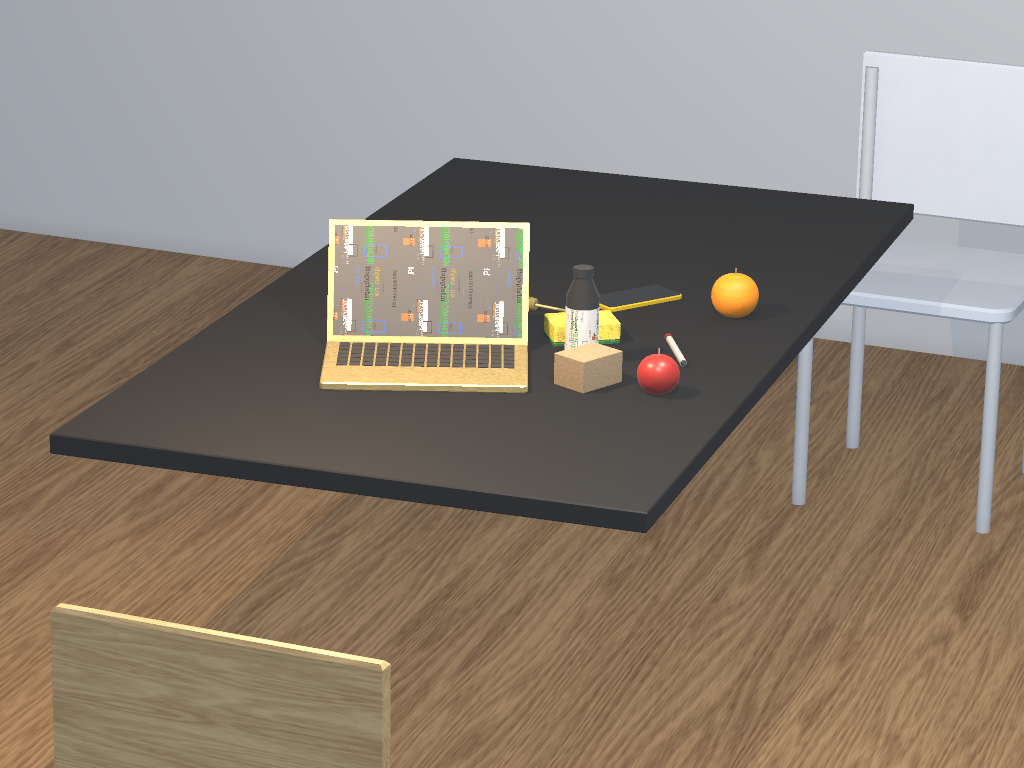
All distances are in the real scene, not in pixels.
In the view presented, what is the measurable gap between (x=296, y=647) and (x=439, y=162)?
4.335 meters

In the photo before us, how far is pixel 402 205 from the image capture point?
578.6 centimetres

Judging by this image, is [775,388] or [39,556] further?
[775,388]

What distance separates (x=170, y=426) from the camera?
15.203ft

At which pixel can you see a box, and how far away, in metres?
(588, 367), 4.801 metres

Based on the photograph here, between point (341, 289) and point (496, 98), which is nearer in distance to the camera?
point (341, 289)

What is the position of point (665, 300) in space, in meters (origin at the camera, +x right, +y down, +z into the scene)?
(0.244, -0.133, 5.250)

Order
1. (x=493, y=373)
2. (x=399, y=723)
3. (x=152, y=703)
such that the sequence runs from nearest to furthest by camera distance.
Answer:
1. (x=152, y=703)
2. (x=493, y=373)
3. (x=399, y=723)

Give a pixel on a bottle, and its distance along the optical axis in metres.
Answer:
(582,309), 4.898 metres

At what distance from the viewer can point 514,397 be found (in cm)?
478.4

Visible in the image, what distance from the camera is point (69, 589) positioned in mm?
6137

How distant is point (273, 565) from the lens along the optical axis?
6272 mm

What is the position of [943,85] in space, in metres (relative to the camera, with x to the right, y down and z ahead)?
(0.873, -0.604, 6.686)

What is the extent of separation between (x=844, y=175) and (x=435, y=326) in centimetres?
276.2

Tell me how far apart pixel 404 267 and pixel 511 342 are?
0.649 ft

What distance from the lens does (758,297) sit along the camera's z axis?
517.3 cm

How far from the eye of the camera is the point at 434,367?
4.873 meters

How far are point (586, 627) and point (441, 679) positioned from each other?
35.9 cm

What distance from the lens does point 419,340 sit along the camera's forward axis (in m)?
4.987
